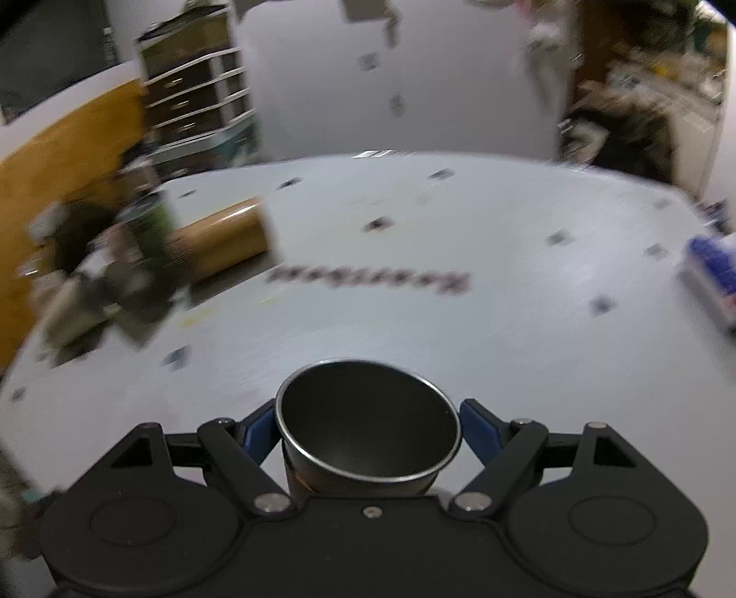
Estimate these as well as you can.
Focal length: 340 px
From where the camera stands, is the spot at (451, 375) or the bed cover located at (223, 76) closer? Not visible.
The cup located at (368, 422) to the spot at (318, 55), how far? Approx. 1259 mm.
